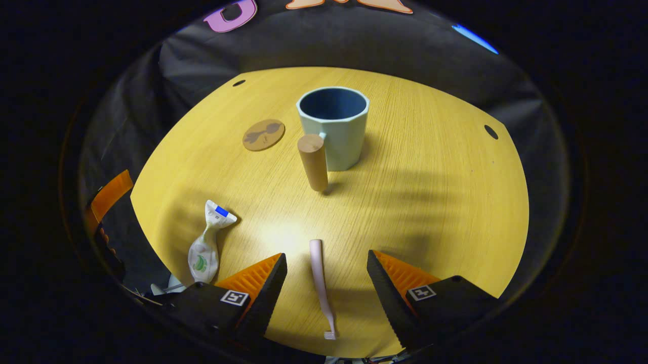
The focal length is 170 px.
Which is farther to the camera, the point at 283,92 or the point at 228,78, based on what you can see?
the point at 228,78

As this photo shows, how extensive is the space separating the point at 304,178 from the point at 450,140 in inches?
11.13

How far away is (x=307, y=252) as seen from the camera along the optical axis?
175 millimetres

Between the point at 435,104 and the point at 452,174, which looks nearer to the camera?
the point at 452,174

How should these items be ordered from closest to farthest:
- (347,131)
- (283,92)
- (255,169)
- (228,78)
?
(347,131)
(255,169)
(283,92)
(228,78)

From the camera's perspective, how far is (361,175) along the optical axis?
213 mm

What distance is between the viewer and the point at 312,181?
16.9cm

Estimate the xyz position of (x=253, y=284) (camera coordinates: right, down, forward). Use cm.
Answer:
(-4.9, 7.6, 8.3)

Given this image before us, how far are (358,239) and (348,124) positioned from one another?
0.14 m

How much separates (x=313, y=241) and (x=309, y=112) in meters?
0.17

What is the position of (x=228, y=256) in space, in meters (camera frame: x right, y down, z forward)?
(-0.134, 0.109, 0.176)

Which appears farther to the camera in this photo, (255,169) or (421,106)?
(421,106)

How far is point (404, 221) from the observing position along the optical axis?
0.18 m

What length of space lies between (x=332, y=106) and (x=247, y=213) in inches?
7.84

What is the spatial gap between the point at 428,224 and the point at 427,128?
20.4cm

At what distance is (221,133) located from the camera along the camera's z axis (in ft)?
0.94

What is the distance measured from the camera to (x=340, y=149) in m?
0.17

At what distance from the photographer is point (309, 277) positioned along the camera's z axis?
160mm

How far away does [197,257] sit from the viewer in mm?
145

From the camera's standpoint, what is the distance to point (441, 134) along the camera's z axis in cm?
23.8

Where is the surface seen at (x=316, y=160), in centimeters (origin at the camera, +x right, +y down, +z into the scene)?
(-0.7, -2.4, 13.0)

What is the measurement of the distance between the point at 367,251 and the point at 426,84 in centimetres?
56.1

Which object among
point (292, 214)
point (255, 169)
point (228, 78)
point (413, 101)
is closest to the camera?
point (292, 214)
